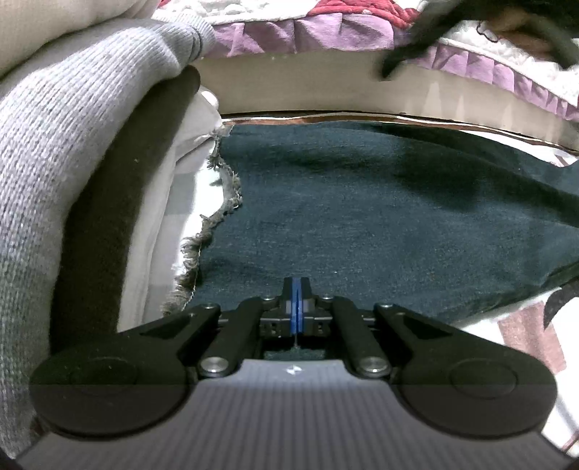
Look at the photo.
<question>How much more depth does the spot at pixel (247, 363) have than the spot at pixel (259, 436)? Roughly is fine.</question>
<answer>1 in behind.</answer>
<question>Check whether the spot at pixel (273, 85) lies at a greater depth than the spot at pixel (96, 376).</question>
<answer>Yes.</answer>
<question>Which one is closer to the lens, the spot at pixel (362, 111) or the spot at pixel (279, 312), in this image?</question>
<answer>The spot at pixel (279, 312) is nearer.</answer>
